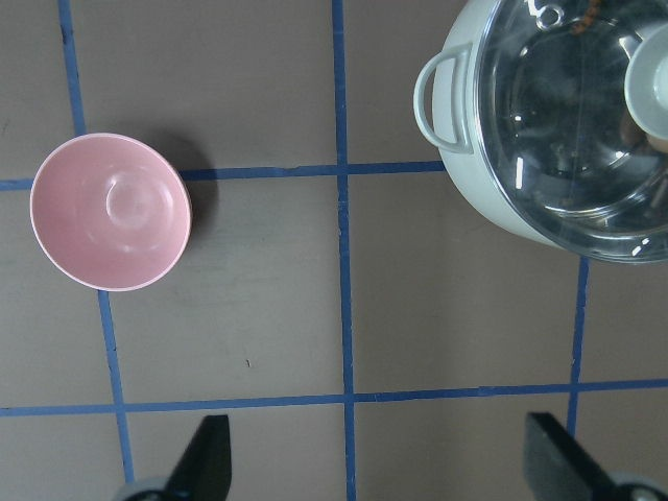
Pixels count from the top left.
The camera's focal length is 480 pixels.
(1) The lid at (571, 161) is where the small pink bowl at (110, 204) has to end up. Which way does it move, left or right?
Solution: right
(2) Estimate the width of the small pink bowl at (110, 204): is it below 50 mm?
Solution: No.
